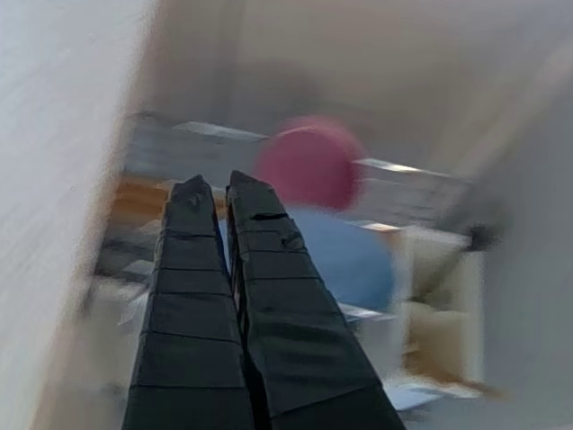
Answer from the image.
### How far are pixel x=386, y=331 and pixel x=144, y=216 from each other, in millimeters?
Best guess: 260mm.

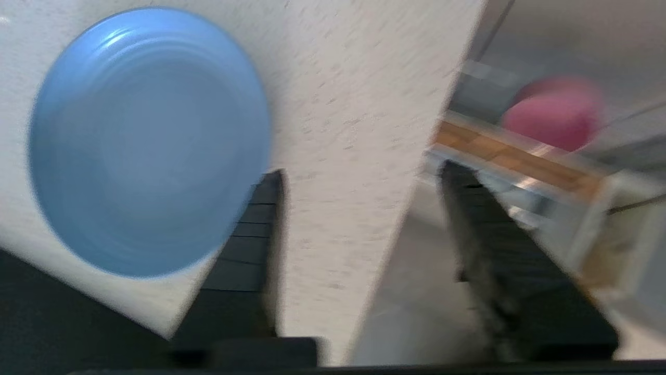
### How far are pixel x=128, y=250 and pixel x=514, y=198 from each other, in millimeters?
Best guess: 505mm.

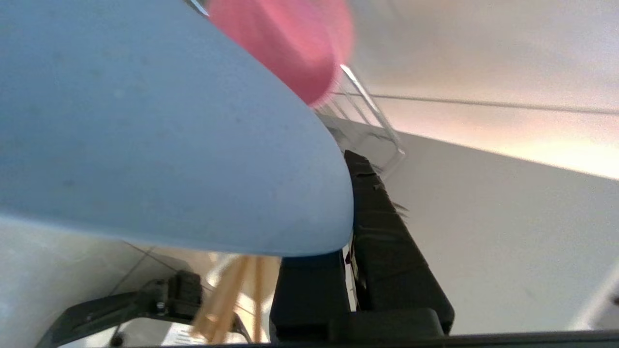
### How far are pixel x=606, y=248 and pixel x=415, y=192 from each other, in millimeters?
Best guess: 140mm.

